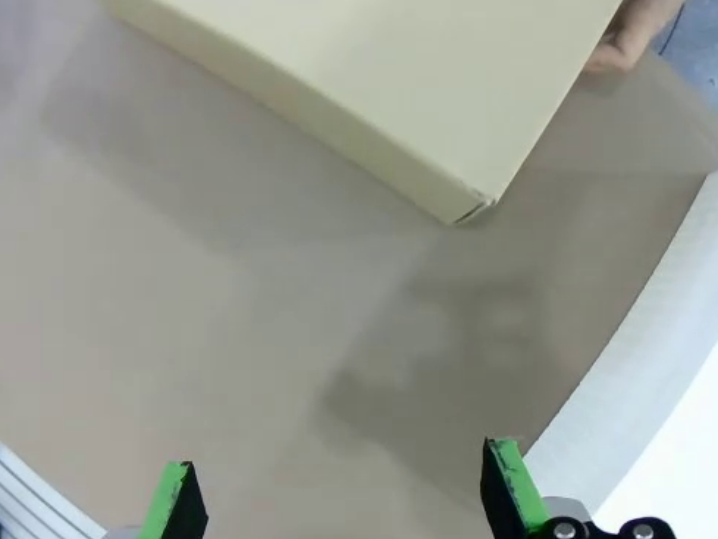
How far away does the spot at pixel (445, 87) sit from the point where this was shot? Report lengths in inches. 9.8 in
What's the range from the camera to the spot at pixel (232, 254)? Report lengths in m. 0.390 m
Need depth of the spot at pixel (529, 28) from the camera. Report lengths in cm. 24.3 cm
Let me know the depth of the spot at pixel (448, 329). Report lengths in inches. 14.2 in
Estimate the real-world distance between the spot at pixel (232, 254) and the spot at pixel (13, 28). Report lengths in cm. 35.8 cm
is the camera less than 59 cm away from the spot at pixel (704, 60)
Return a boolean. false
